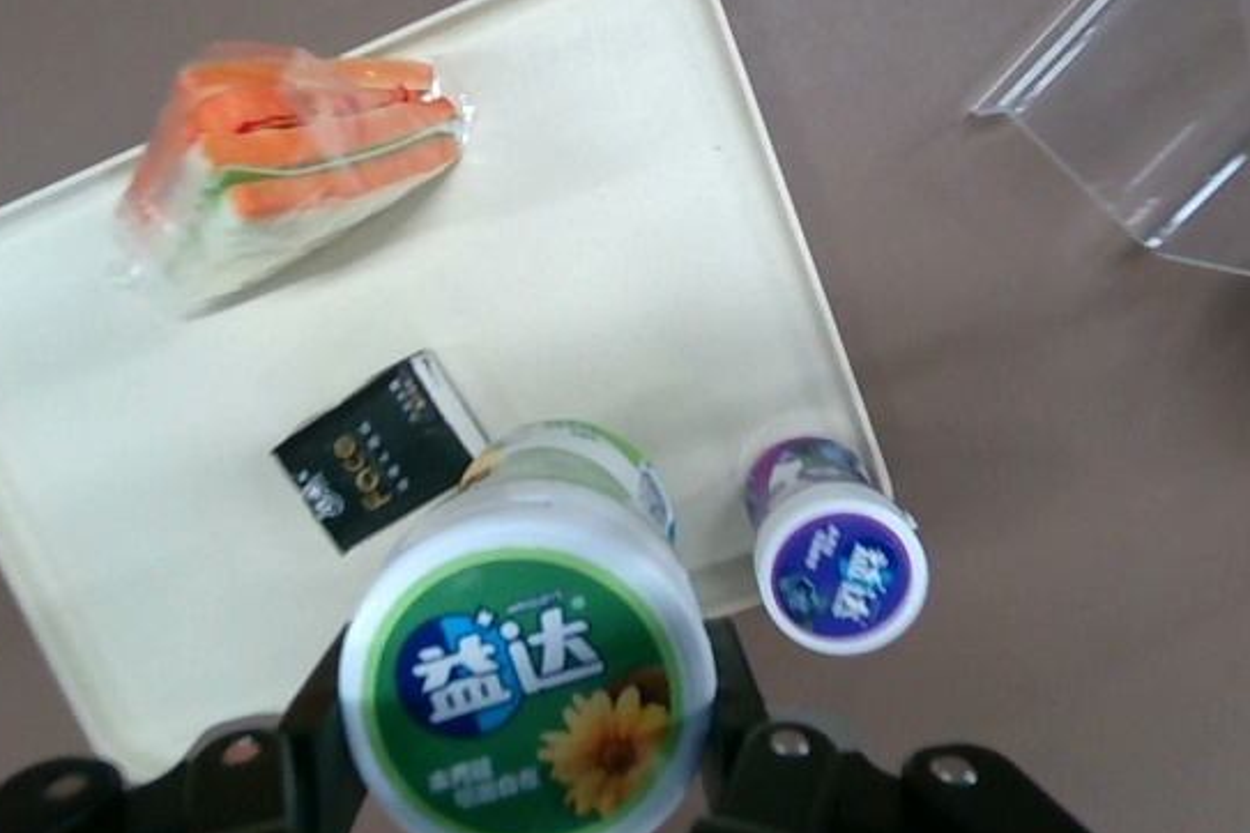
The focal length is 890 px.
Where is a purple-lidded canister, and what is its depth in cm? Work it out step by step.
Pixel: (839, 562)
Edges: (756, 558), (917, 531)
Size in pixels = √((917 - 756)² + (558 - 531)²) = 163 px
Real size ≈ 5.2 cm
Distance from the camera = focal length × real size / size in pixels = 890 × 5.2 / 163 = 28.4 cm
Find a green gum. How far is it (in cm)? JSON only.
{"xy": [528, 675], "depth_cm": 12.7}
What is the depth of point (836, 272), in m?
0.35
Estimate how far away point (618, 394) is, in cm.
36.8
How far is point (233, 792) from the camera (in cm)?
9.7
